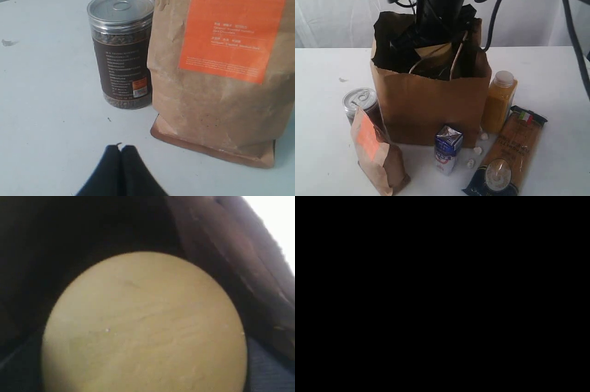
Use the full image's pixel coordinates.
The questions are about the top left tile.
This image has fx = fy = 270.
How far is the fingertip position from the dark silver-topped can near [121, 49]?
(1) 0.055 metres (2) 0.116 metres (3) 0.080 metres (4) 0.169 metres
4
